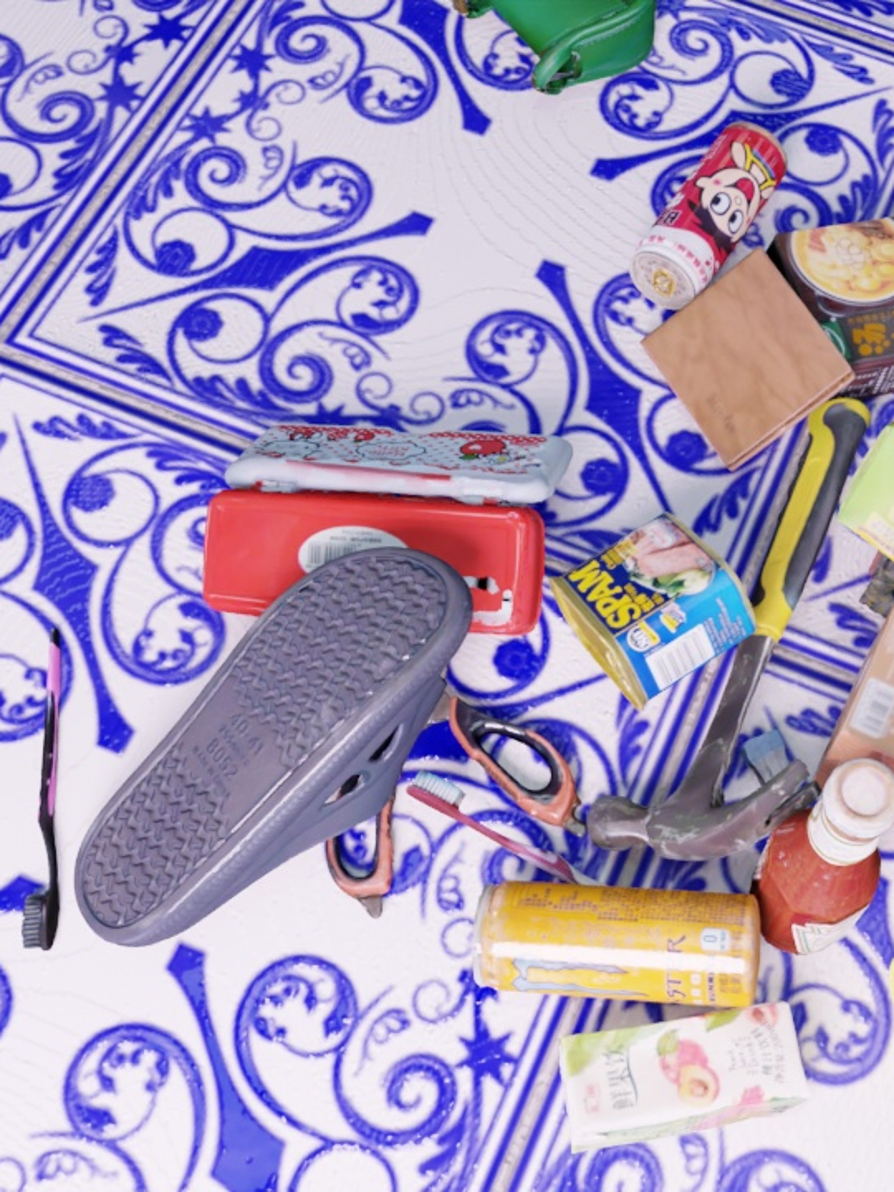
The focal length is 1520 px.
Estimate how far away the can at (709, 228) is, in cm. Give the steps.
Edges: (771, 134), (647, 299)
Real size ≈ 13.8 cm
Apparent size = √((771 - 647)² + (299 - 134)²) = 206 px
Depth = focal length · real size / apparent size = 1520 · 13.8 / 206 = 101.8 cm
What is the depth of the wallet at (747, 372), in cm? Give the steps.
Edges: (698, 295), (794, 424)
Real size ≈ 10.3 cm
Apparent size = √((794 - 698)² + (424 - 295)²) = 161 px
Depth = focal length · real size / apparent size = 1520 · 10.3 / 161 = 97.2 cm
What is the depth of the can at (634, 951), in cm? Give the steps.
Edges: (475, 935), (759, 951)
Real size ≈ 14.9 cm
Apparent size = √((759 - 475)² + (951 - 935)²) = 284 px
Depth = focal length · real size / apparent size = 1520 · 14.9 / 284 = 79.7 cm
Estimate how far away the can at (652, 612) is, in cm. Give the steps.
Edges: (586, 650), (722, 561)
Real size ≈ 9.3 cm
Apparent size = √((722 - 586)² + (650 - 561)²) = 163 px
Depth = focal length · real size / apparent size = 1520 · 9.3 / 163 = 86.7 cm
